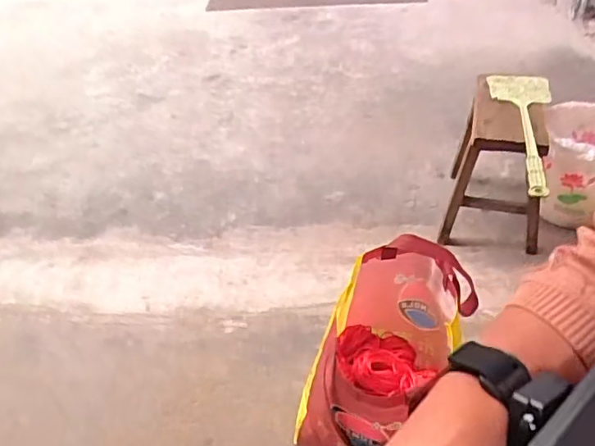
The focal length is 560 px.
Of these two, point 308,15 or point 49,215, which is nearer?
point 49,215

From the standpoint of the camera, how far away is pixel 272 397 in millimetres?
959

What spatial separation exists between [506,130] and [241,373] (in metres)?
0.65

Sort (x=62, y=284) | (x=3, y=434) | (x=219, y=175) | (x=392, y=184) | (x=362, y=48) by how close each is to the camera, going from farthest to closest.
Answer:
(x=362, y=48) > (x=219, y=175) > (x=392, y=184) > (x=62, y=284) > (x=3, y=434)

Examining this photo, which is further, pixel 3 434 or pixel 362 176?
pixel 362 176

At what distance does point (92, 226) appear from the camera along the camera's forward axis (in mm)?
1422

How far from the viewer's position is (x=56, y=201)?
4.898 ft

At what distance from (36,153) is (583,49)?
1.72 m

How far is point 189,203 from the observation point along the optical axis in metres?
1.44

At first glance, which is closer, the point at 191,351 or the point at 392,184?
the point at 191,351

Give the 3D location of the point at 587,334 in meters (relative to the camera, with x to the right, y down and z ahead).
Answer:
(0.164, 0.063, 0.315)

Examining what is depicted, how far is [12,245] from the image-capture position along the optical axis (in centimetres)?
136.4

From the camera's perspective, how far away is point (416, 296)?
0.86 metres

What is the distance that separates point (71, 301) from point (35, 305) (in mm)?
76

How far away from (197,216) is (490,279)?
2.306ft

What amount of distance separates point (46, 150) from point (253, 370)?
1.07 m

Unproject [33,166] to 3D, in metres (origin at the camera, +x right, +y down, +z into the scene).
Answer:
(-0.765, -0.165, 1.611)

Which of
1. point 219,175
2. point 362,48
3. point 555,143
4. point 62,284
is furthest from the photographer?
point 362,48

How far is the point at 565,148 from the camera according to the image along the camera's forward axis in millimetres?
1079

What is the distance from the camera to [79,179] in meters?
1.61

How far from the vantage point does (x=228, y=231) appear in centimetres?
134.6

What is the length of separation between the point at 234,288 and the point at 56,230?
1.752 feet

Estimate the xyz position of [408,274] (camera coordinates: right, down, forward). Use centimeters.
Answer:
(16.7, 7.7, 83.7)
